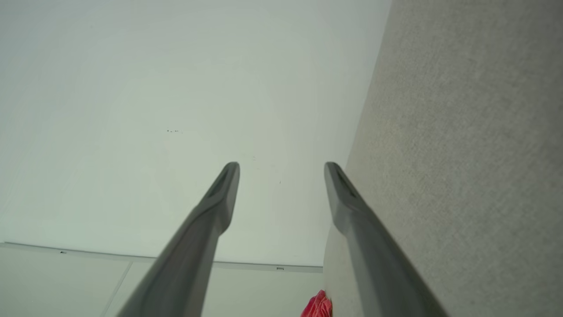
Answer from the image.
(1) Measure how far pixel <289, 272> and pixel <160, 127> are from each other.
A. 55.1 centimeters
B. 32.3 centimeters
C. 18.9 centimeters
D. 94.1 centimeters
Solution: D
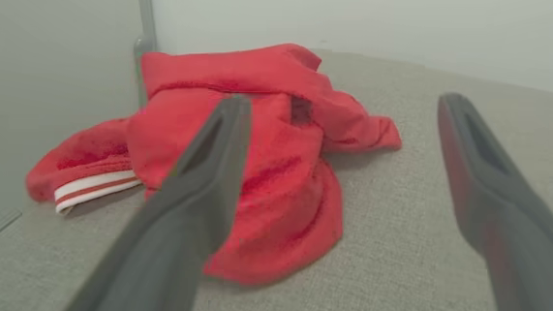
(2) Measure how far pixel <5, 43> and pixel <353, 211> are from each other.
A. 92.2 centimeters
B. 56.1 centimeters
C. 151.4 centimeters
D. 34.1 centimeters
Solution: B
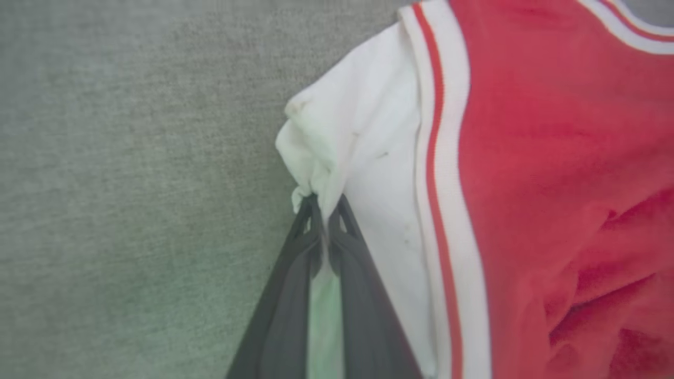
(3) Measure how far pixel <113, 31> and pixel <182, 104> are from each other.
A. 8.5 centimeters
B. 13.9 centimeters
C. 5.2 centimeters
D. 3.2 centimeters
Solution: D
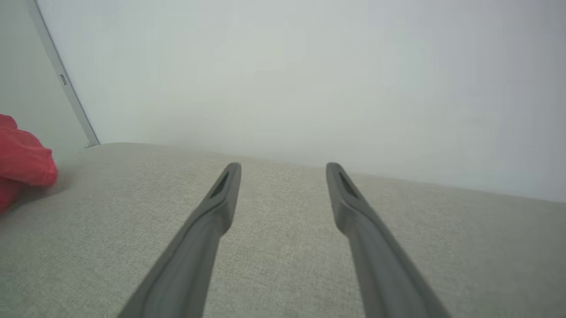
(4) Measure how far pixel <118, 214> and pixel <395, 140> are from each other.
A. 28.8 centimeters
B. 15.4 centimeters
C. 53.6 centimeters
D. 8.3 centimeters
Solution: C
